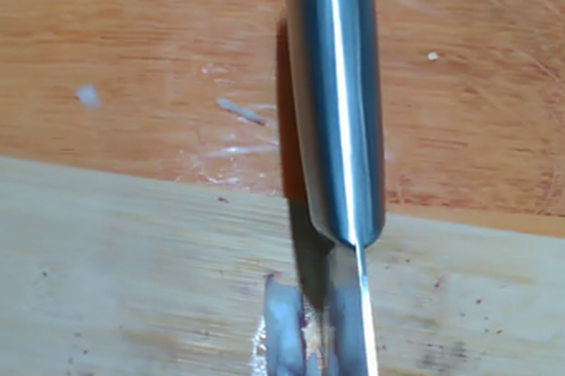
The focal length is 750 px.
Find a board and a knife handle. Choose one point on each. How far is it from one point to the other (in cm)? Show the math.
Board: at (90, 361), depth ≈ 25.9 cm
Knife handle: at (330, 10), depth ≈ 18.2 cm
Gap in the image plane ≈ 12.1 cm
Depth gap = 25.9 − 18.2 = 7.7 cm
Total distance = √(gap in the image plane² + depth gap²) = √(12.1² + 7.7²) = 14.3 cm
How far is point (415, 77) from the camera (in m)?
0.291
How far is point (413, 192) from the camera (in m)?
0.282
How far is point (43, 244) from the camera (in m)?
0.268
